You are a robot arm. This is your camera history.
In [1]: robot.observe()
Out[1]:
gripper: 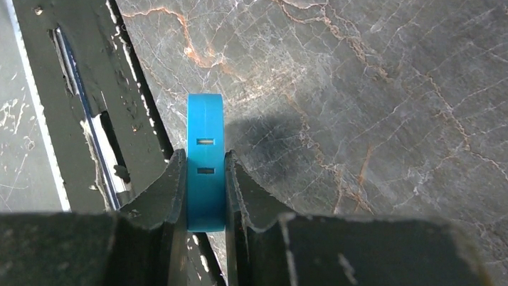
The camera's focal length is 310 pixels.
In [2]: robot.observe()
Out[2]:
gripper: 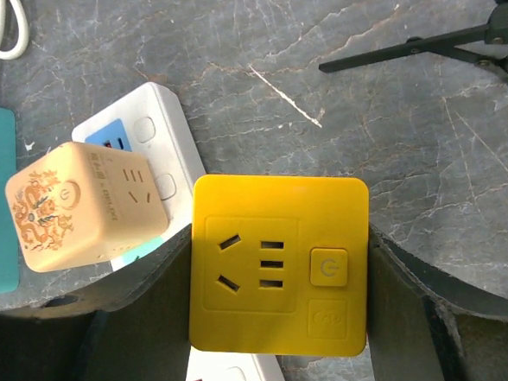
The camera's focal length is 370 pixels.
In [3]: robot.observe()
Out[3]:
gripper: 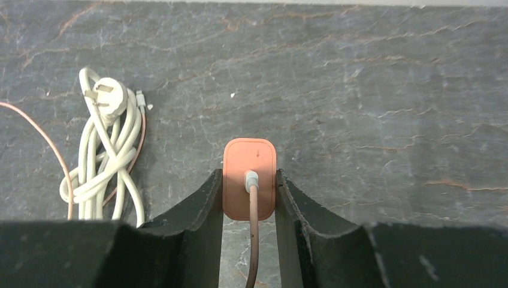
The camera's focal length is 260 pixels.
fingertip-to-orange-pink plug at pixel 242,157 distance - 2 cm
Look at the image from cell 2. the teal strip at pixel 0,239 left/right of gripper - left
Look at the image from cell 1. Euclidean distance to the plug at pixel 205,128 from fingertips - 2 cm
